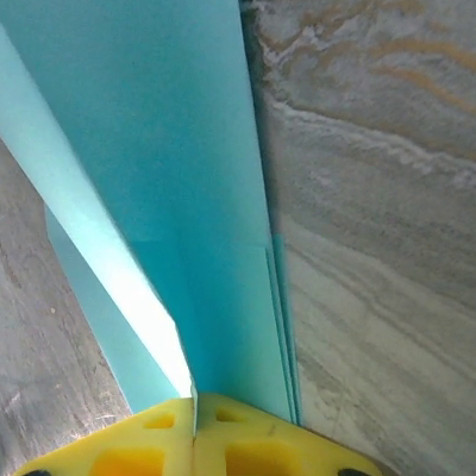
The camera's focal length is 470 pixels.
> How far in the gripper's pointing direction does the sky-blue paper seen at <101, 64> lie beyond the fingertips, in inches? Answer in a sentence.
Ignoring sideways offset, the sky-blue paper seen at <101, 64> is ahead of the fingertips along the approach axis by 1.0 inches.
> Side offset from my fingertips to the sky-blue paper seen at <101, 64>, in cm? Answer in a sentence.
The horizontal offset in the image from the tool tip to the sky-blue paper seen at <101, 64> is 1.8 centimeters left.
